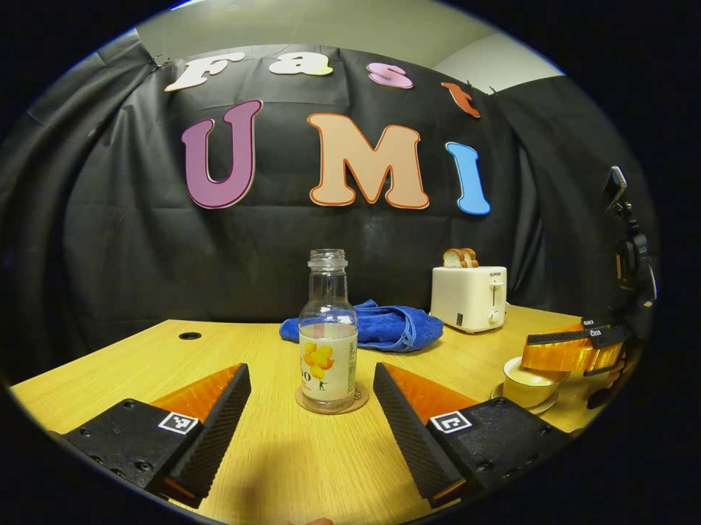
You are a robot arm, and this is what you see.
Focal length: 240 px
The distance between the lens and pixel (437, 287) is 0.568 metres.
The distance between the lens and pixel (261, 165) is 0.484 metres.
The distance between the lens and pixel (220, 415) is 0.075 metres.
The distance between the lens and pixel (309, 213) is 0.517 metres.
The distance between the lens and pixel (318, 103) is 0.505 metres.
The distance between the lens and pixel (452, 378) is 0.262 metres.
